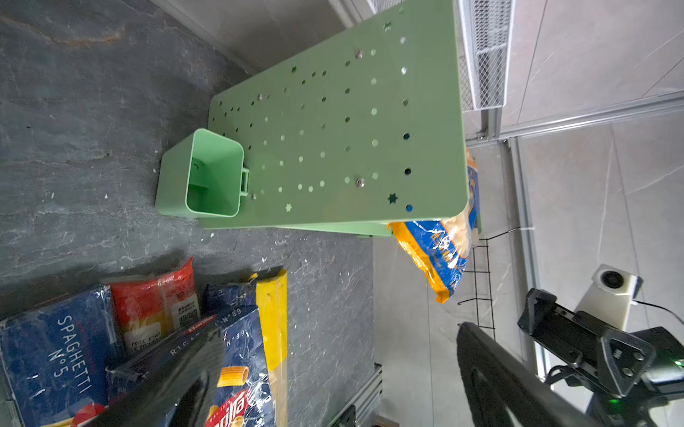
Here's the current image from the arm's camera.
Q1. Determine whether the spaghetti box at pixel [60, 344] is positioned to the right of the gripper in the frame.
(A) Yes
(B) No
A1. B

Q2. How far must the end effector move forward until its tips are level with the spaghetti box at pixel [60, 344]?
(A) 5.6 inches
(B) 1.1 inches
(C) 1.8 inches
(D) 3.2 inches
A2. D

